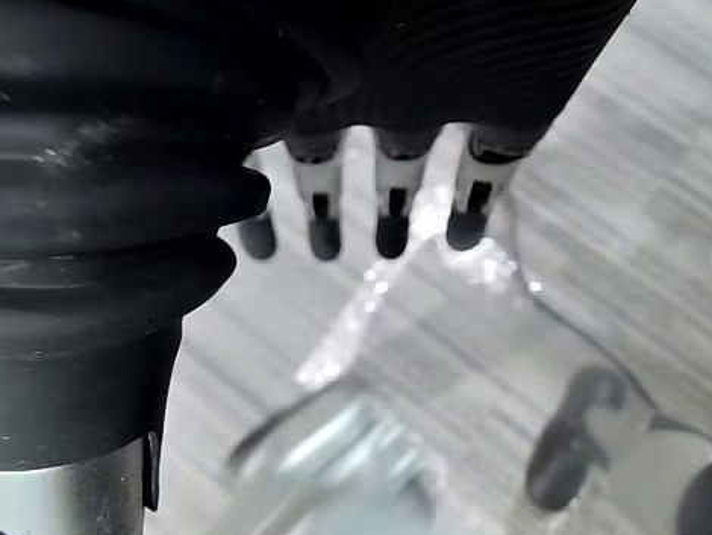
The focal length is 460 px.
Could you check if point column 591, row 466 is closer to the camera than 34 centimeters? no
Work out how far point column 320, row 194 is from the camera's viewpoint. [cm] 12.9 centimeters
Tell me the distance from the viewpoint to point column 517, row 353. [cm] 58.1 centimeters
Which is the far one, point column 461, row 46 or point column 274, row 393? point column 274, row 393
